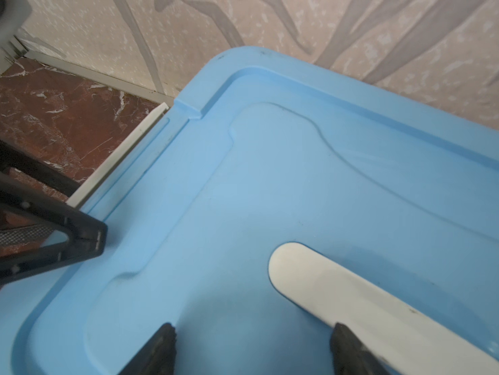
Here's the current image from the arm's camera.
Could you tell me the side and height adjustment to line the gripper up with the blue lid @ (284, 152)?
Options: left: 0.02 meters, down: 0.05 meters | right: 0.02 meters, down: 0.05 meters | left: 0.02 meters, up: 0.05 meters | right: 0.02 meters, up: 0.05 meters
right: 0.02 meters, up: 0.05 meters
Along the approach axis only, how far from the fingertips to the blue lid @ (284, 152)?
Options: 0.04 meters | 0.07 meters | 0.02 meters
0.07 meters
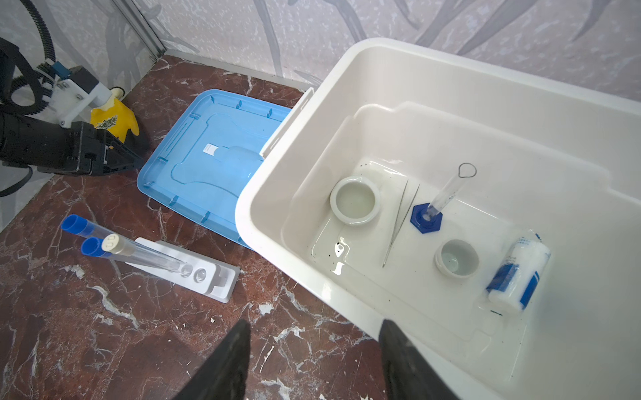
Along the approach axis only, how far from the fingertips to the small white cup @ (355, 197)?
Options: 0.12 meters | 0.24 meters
0.24 meters
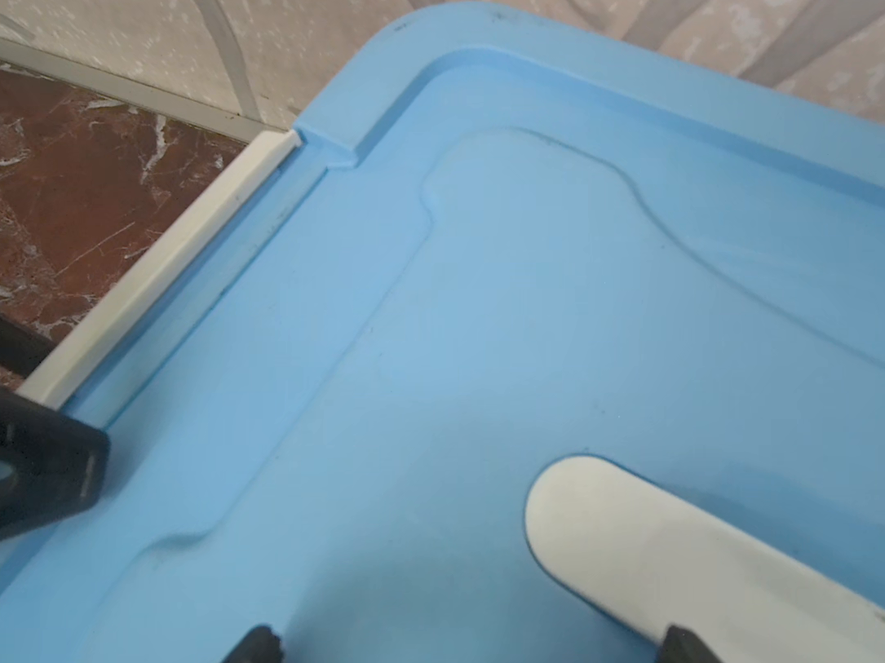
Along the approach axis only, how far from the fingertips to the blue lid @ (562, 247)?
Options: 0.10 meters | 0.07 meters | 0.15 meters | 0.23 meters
0.07 meters
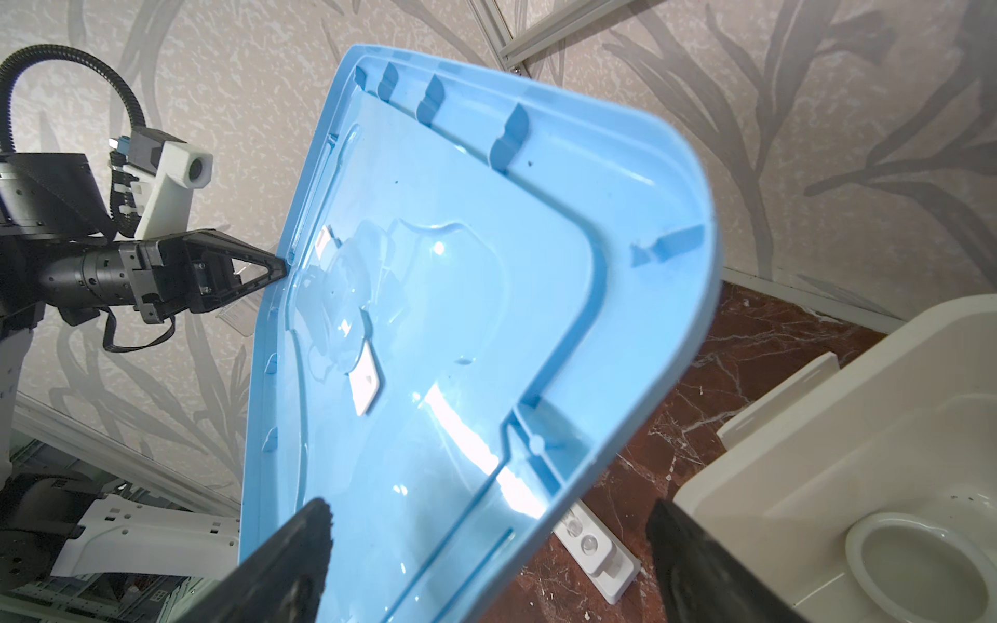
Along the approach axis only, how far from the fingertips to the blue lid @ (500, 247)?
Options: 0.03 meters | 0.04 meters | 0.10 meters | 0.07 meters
0.04 meters
